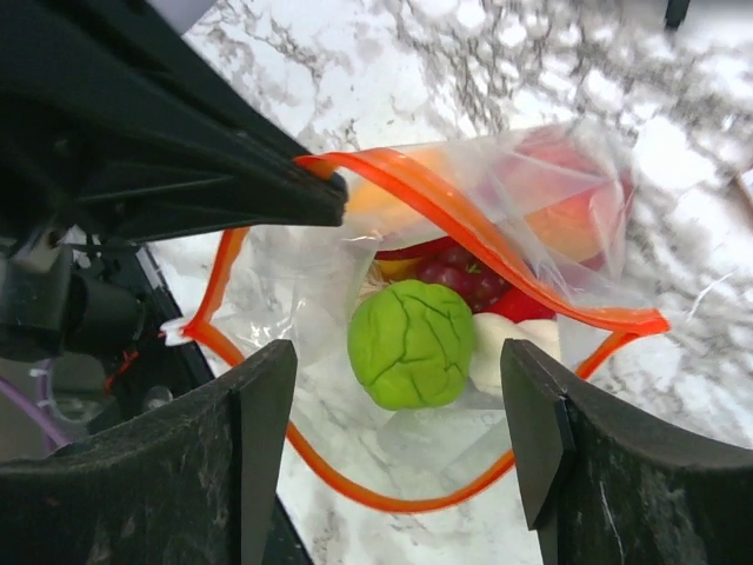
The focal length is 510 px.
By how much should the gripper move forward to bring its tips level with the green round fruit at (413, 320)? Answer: About 6.3 centimetres.
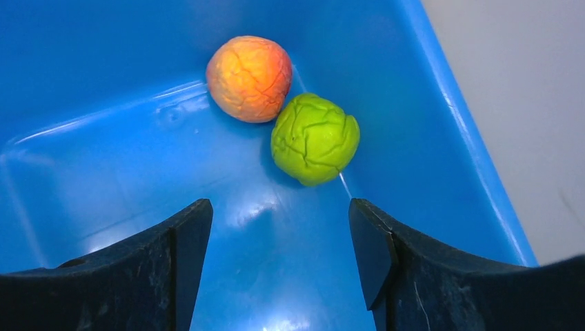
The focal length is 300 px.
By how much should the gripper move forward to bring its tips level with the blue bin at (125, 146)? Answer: About 7.9 centimetres.
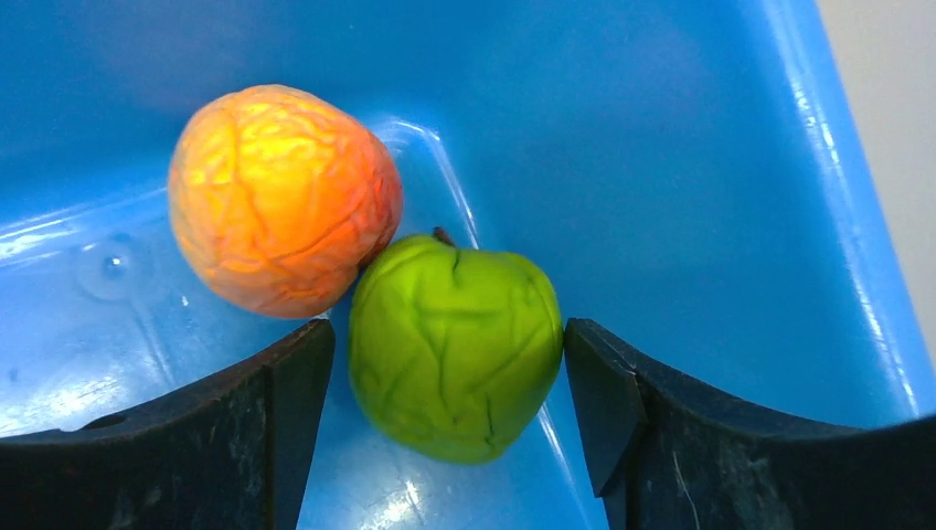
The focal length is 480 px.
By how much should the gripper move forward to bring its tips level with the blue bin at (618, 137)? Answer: About 2.4 centimetres.
